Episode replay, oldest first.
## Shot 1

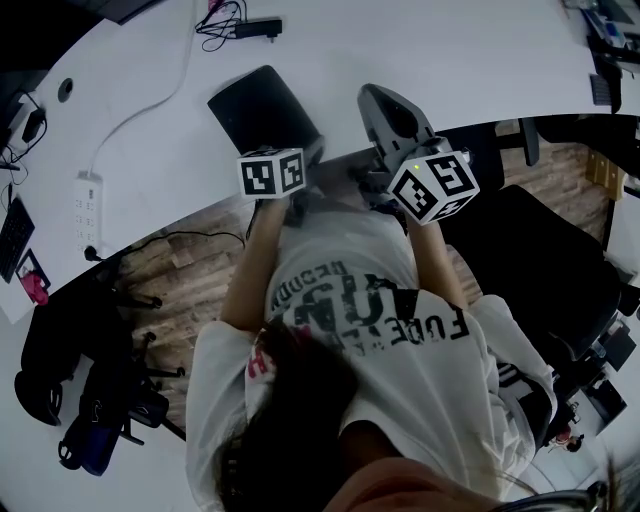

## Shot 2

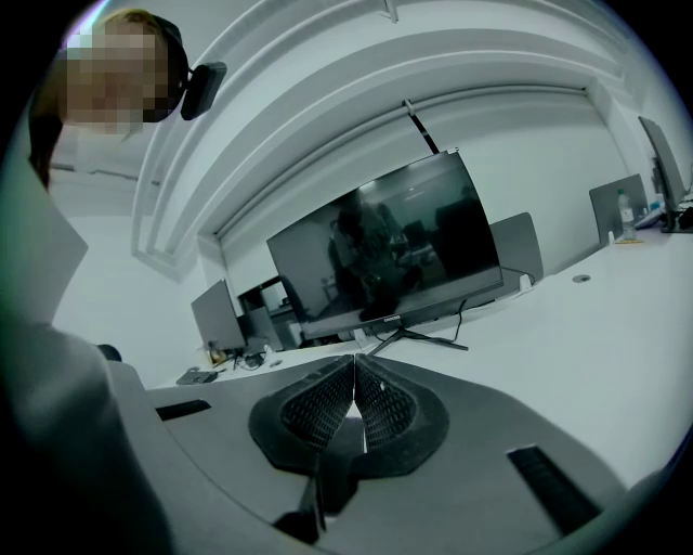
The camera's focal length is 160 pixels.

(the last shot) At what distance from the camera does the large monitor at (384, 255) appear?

roughly 39.5 centimetres

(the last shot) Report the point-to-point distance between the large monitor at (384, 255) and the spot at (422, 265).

roughly 9.4 centimetres

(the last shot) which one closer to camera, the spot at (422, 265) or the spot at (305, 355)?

the spot at (422, 265)

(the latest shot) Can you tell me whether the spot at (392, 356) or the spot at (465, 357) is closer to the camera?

the spot at (465, 357)

